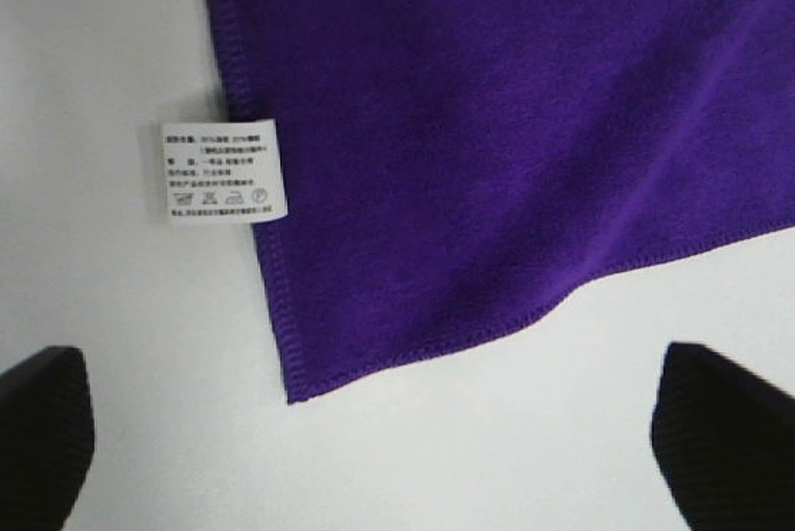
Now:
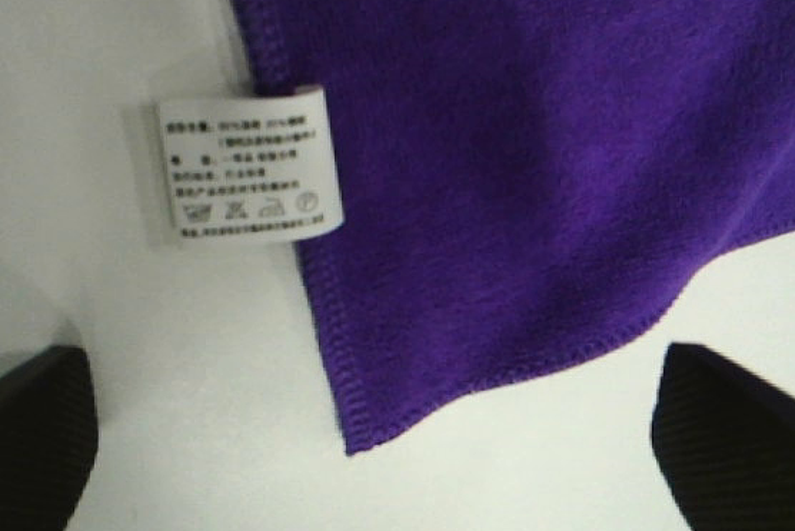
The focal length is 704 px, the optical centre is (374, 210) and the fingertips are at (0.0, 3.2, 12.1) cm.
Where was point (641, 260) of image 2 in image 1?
[520, 267]
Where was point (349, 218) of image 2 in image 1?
[293, 213]
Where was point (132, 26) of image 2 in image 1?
[149, 73]
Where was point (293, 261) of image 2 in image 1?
[252, 244]
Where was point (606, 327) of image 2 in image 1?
[494, 318]
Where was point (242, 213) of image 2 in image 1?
[213, 201]
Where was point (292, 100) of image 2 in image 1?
[251, 124]
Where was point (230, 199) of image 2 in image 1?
[206, 190]
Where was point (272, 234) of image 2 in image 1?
[234, 216]
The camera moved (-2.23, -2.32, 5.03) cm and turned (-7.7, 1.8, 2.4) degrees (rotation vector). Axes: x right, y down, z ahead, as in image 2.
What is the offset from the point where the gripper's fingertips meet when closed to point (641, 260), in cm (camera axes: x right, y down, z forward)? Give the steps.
Same point in image 1: (520, 267)
Lens distortion: small
Without the rotation = (520, 267) rotated by (7.7, -1.8, -2.4) degrees = (497, 167)
Shift in x = 497 - 641 = -144 px
Pixels from centre = 497 - 374 = 123 px
Depth = (focal length * move right - pixels from centre * move ahead) / shift = (704 * (-2.23) - 123 * 5.03) / (-144) = (-1569.92 - 618.69) / (-144) = -2188.61 / (-144) = 15.2 cm
Right of the camera = (x - centre x) * depth / focal length = (641 - 374) * 15.2 / 704 = 5.8 cm
Down from the camera = (y - centre y) * depth / focal length = (260 - 210) * 15.2 / 704 = 1.1 cm
From the fingertips = (right, down, depth) - fingertips = (5.8, 1.1, 15.2) - (0.0, 3.2, 12.1) = (5.8, -2.1, 3.1) cm
Would closing now pinch that exact spot? no
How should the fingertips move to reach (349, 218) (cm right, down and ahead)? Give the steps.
Same point in image 1: (293, 213)
Lens distortion: small
Without the rotation = (293, 213) rotated by (7.7, -1.8, -2.4) degrees = (268, 122)
Shift in y = 122 - 218 = -96 px
Pixels from centre = 122 - 210 = -88 px
Depth = (focal length * move down - pixels from centre * move ahead) / shift = (704 * (-2.32) - (-88) * 5.03) / (-96) = (-1633.28 - (-442.64)) / (-96) = -1190.64 / (-96) = 12.4 cm
Right of the camera = (x - centre x) * depth / focal length = (349 - 374) * 12.4 / 704 = -0.4 cm
Down from the camera = (y - centre y) * depth / focal length = (218 - 210) * 12.4 / 704 = 0.1 cm
From the fingertips = (right, down, depth) - fingertips = (-0.4, 0.1, 12.4) - (0.0, 3.2, 12.1) = (-0.4, -3.1, 0.3) cm
Would closing now pinch that exact spot? no
